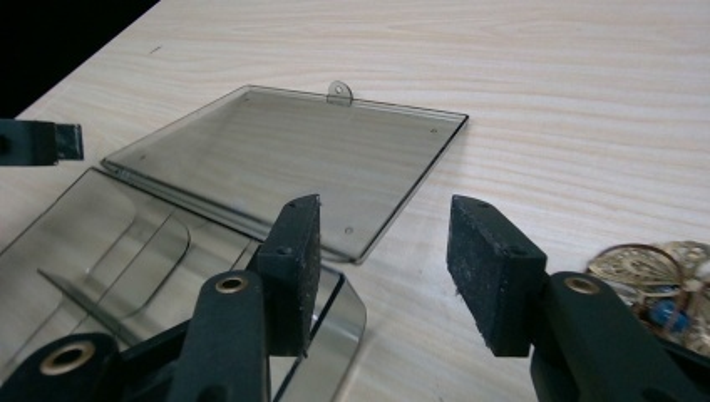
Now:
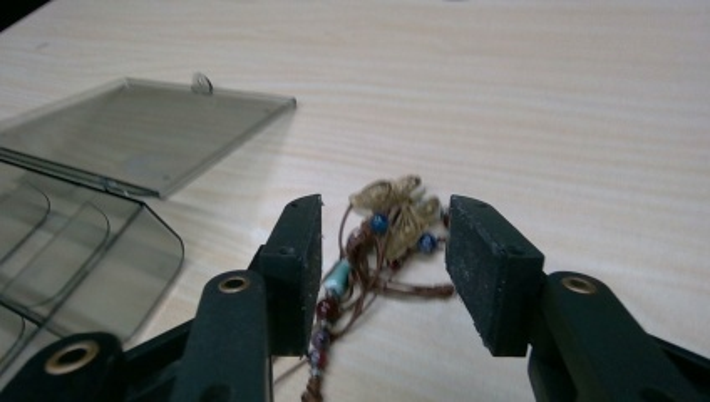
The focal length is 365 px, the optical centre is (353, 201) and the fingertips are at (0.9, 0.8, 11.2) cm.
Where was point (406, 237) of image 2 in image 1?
out of view
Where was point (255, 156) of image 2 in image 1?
[428, 190]
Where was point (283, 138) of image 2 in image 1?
[459, 166]
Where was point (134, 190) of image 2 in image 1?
[331, 255]
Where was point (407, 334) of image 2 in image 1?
out of view
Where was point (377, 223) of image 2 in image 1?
[670, 316]
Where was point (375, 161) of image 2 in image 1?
[605, 208]
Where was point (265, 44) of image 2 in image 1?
[406, 43]
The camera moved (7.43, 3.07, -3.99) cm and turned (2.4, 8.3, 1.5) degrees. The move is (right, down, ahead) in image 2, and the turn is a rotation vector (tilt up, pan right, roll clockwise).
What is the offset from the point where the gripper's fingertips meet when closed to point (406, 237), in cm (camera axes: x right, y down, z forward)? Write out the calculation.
In image 1: out of view, so can't triangulate
Depth by eye ≈ 16.7 cm
Right of the camera = (x - centre x) × depth / focal length = (406 - 353) × 16.7 / 365 = 2.4 cm
Down from the camera = (y - centre y) × depth / focal length = (237 - 201) × 16.7 / 365 = 1.6 cm
Offset = (right, down, depth) - fingertips = (2.4, 1.6, 16.7) - (0.9, 0.8, 11.2) = (1.5, 0.8, 5.5) cm
Between the fingers? no
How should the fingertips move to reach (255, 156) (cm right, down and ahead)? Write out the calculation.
In image 1: (428, 190)
Lens distortion: small
Without the rotation = (428, 190) rotated by (-2.4, -8.3, -1.5) degrees = (374, 204)
Parallax in x = 374 - 255 = 119 px
Pixels from centre = 374 - 353 = 21 px
Depth = (focal length × move right - pixels from centre × move ahead) / parallax = (365 × 7.43 - 21 × (-3.99)) / 119 = (2711.95 - (-83.79)) / 119 = 2795.74 / 119 = 23.5 cm
Right of the camera = (x - centre x) × depth / focal length = (255 - 353) × 23.5 / 365 = -6.3 cm
Down from the camera = (y - centre y) × depth / focal length = (156 - 201) × 23.5 / 365 = -2.9 cm
Offset = (right, down, depth) - fingertips = (-6.3, -2.9, 23.5) - (0.9, 0.8, 11.2) = (-7.2, -3.7, 12.3) cm
Between the fingers? no
